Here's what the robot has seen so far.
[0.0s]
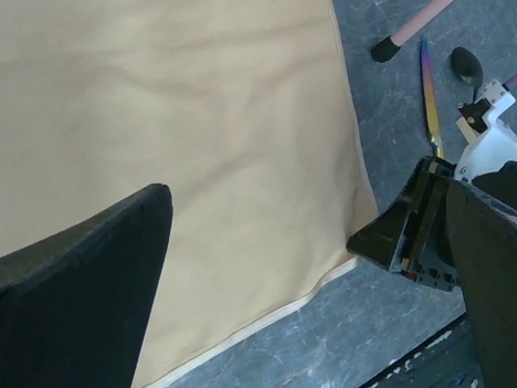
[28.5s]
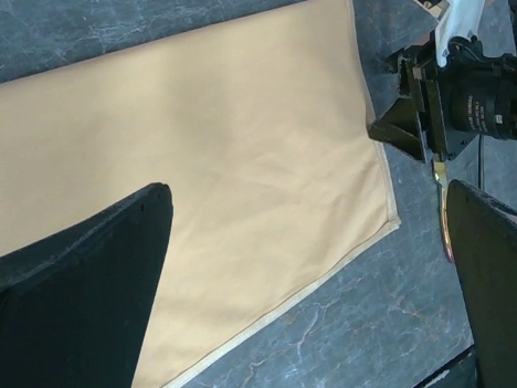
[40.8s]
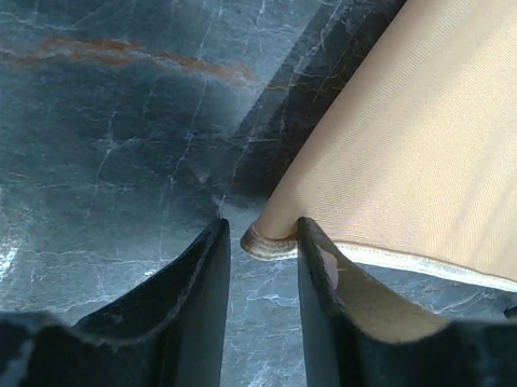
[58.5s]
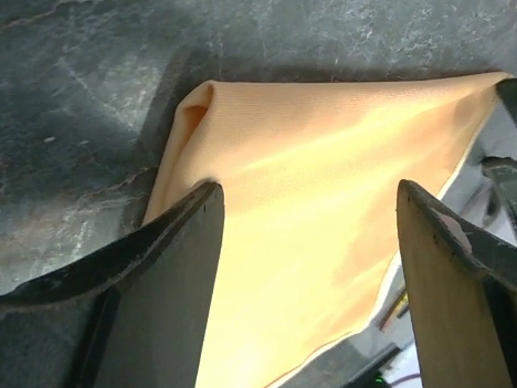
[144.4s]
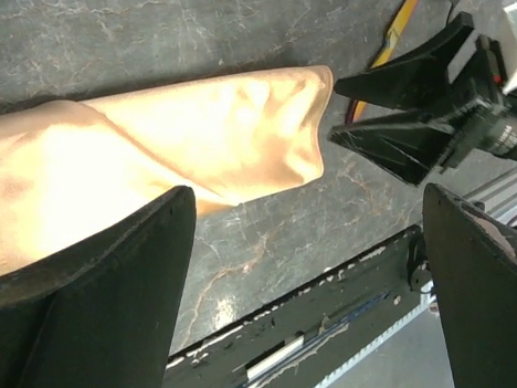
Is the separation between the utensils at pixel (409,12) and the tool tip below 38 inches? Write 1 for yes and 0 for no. 1
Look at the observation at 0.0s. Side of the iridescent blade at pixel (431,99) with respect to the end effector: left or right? right
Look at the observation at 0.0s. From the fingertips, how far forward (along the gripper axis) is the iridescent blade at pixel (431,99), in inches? 11.2 inches
